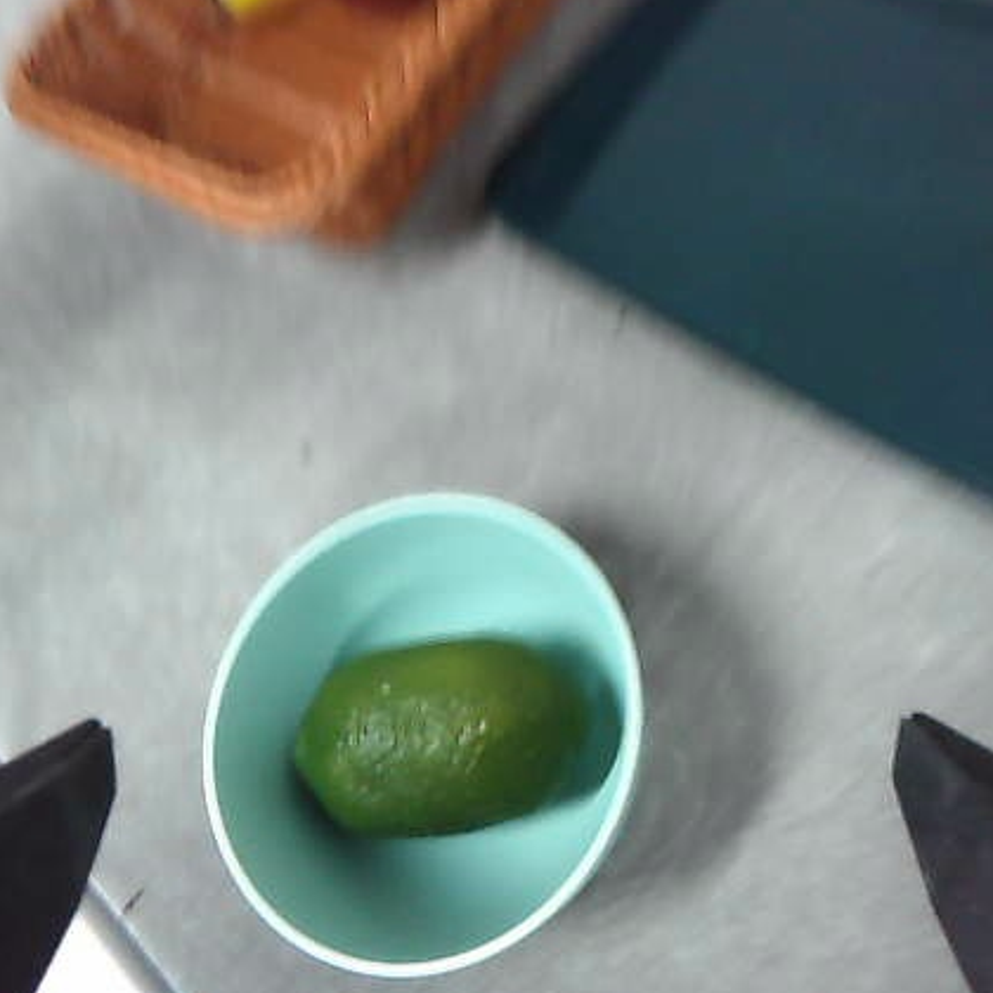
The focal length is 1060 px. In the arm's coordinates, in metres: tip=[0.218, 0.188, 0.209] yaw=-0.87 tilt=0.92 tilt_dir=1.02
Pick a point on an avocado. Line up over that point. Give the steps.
Avocado: at (440, 734)
Where the gripper would land: (774, 920)
Error right in the picture ≈ -0.069 m
Error up in the picture ≈ 0.040 m
Picture right, in the arm's axes = (cos(yaw), sin(yaw)) = (cos(-0.87), sin(-0.87)) = (0.645, -0.764)
Picture up, in the arm's axes = (-sin(yaw), cos(yaw)) = (0.764, 0.645)
Move = error right × picture right + error up × picture up = -0.069 × (0.645, -0.764) + 0.040 × (0.764, 0.645) = (-0.014, 0.079) m
Goal = tip + move = (0.218, 0.188) + (-0.014, 0.079) = (0.204, 0.267) m
Length of the move = √((-0.014)² + 0.079²) = 0.080 m
Lined up before moving (within 0.02 m)? 0.080 ≥ 0.02, so no
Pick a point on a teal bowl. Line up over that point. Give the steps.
Teal bowl: at (261, 712)
Where the gripper would land: (774, 920)
Error right in the picture ≈ -0.126 m
Error up in the picture ≈ 0.051 m
Picture right, in the arm's axes = (cos(yaw), sin(yaw)) = (cos(-0.87), sin(-0.87)) = (0.645, -0.764)
Picture up, in the arm's axes = (-sin(yaw), cos(yaw)) = (0.764, 0.645)
Move = error right × picture right + error up × picture up = -0.126 × (0.645, -0.764) + 0.051 × (0.764, 0.645) = (-0.042, 0.129) m
Goal = tip + move = (0.218, 0.188) + (-0.042, 0.129) = (0.176, 0.317) m
Length of the move = √((-0.042)² + 0.129²) = 0.136 m
Lined up before moving (within 0.02 m)? 0.136 ≥ 0.02, so no
